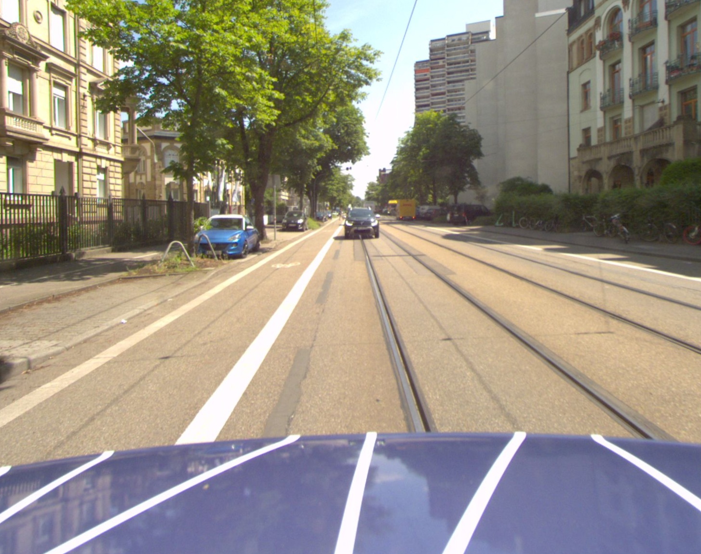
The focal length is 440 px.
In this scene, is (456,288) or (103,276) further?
(103,276)

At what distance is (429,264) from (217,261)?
747cm

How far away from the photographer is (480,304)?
24.0 feet

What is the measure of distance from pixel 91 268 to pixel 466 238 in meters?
16.3

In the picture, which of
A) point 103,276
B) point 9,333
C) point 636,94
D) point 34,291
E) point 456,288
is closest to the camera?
point 9,333

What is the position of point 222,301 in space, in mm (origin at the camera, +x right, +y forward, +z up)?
(-2425, 8775, -431)

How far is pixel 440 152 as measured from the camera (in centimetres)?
4707

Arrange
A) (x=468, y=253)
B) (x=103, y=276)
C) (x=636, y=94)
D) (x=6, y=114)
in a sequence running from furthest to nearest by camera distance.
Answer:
(x=636, y=94)
(x=6, y=114)
(x=468, y=253)
(x=103, y=276)

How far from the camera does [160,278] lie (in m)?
11.1

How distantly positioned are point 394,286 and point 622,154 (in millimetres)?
21673

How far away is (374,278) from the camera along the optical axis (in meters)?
10.3

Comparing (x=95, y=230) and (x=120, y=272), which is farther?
(x=95, y=230)

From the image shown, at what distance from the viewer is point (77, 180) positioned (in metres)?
23.3

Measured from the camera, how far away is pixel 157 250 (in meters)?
17.9

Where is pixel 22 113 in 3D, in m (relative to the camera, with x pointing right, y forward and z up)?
(-14.43, 19.33, 7.27)

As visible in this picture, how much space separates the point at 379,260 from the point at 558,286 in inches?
243

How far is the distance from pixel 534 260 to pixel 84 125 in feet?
77.0

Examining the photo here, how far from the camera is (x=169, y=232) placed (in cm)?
2096

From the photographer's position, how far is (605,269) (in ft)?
35.3

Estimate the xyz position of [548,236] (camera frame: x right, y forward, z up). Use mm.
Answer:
(10198, 21901, 2115)

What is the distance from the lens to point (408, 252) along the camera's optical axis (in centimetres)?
1553

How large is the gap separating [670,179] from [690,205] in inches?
99.2
